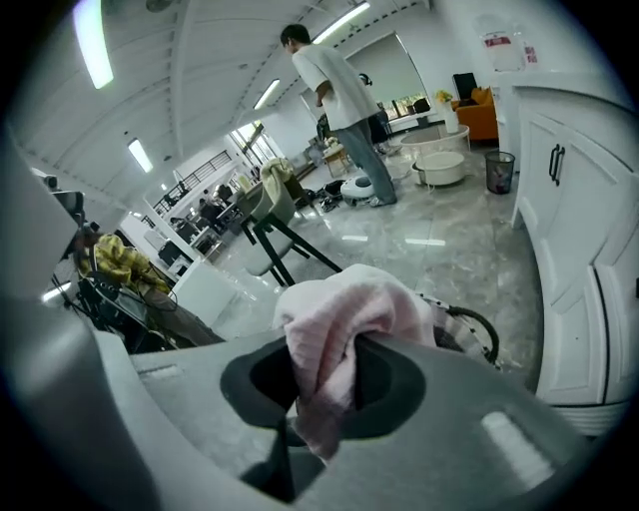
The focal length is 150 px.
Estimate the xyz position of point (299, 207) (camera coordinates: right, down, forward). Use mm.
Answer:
(-406, -804, 2700)

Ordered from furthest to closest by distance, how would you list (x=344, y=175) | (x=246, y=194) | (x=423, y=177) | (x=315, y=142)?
1. (x=315, y=142)
2. (x=344, y=175)
3. (x=246, y=194)
4. (x=423, y=177)

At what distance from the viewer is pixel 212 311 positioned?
4.953 ft

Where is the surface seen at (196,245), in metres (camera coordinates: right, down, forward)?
(-3.578, -0.166, 3.614)

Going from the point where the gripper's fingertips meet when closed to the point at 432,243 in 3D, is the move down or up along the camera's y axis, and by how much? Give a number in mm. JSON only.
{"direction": "up", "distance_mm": 103}

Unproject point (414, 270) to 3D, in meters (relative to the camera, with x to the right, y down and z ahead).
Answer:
(0.541, 0.117, 0.789)

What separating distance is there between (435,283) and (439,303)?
523mm

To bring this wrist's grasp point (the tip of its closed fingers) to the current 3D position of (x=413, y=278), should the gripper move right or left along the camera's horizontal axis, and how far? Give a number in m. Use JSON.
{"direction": "right", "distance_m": 0.525}

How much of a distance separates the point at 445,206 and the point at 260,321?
179.4cm

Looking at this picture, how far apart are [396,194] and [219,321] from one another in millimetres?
2433

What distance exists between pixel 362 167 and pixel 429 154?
75.0 centimetres

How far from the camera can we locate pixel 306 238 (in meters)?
1.77

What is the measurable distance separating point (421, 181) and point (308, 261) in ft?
4.37

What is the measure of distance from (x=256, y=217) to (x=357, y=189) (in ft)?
3.55

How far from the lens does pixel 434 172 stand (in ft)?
3.37

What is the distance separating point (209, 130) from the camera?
2982 mm

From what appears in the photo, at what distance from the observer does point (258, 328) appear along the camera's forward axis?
1134 millimetres

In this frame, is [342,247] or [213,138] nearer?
[342,247]

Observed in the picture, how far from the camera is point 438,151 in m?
1.11

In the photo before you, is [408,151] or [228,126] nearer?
[408,151]

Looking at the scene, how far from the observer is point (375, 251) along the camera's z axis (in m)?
1.06

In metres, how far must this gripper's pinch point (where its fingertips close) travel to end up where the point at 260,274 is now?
0.72

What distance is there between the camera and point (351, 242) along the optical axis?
127.2 centimetres

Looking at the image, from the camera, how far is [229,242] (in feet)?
13.85

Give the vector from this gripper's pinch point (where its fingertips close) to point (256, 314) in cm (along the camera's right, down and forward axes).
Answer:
(-59.0, 53.6, 116.0)

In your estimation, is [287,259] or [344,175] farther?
[344,175]

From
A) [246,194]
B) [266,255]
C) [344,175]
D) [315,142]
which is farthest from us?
[315,142]
